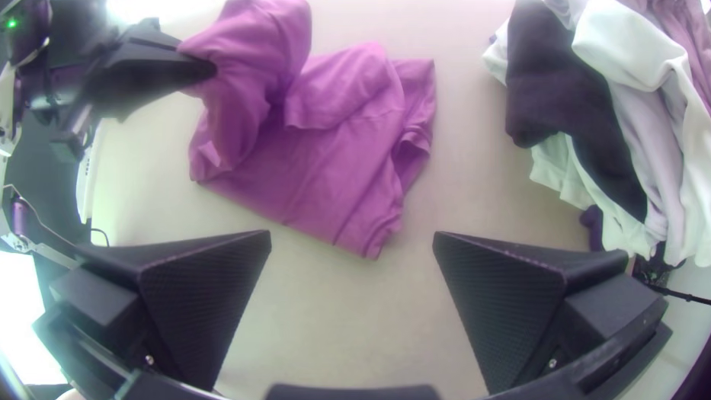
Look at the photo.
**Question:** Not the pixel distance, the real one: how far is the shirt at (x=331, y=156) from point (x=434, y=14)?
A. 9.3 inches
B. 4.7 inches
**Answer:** A.

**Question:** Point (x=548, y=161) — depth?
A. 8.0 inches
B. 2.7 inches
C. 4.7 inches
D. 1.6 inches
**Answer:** A.

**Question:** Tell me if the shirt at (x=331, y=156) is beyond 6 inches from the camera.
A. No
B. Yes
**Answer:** B.

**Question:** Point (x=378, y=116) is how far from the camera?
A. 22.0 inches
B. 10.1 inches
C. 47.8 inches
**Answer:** B.

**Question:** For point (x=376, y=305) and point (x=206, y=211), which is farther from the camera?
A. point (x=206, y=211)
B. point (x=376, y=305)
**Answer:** A.

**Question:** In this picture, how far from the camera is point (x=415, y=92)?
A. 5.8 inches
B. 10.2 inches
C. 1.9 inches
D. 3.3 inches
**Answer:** B.

